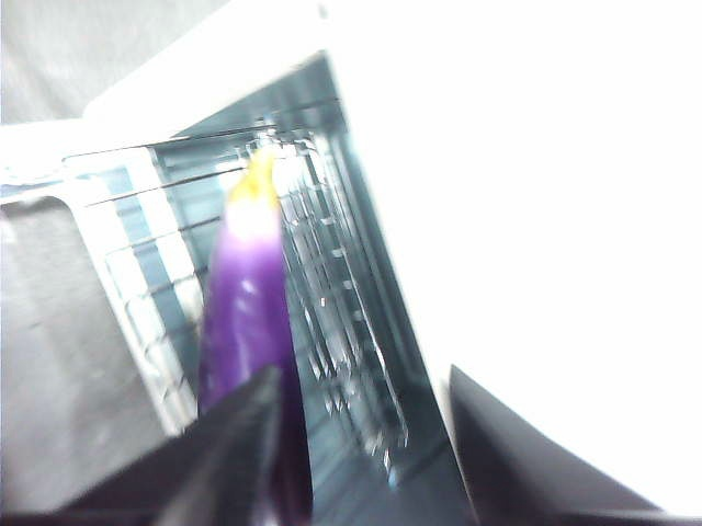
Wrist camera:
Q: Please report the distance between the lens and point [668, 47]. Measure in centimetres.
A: 17.4 cm
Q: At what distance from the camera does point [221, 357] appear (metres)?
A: 0.125 m
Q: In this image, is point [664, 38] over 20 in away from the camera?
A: No
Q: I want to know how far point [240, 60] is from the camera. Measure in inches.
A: 7.6 in
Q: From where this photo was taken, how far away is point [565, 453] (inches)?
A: 3.1 in
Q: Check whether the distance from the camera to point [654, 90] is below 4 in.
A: No
